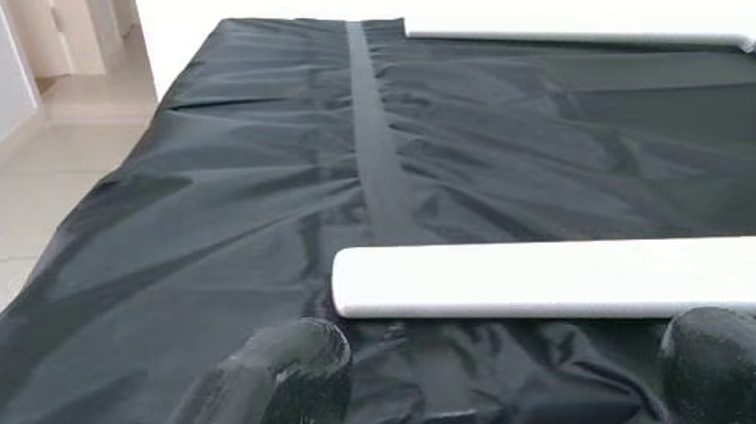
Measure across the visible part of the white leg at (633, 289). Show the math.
True size ≈ 2.8 cm
Endpoints: (633, 240), (633, 318)
Size in the image = 318 − 240 = 78 px
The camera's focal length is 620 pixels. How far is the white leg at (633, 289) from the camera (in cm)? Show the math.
Distance = focal length × true size / size in the image = 620 × 2.8 / 78 = 22.3 cm
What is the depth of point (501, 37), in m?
0.579
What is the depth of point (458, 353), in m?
0.204
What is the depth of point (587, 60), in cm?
53.5
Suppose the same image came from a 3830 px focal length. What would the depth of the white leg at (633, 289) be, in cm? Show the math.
Distance = focal length × true size / size in the image = 3830 × 2.8 / 78 = 137.5 cm
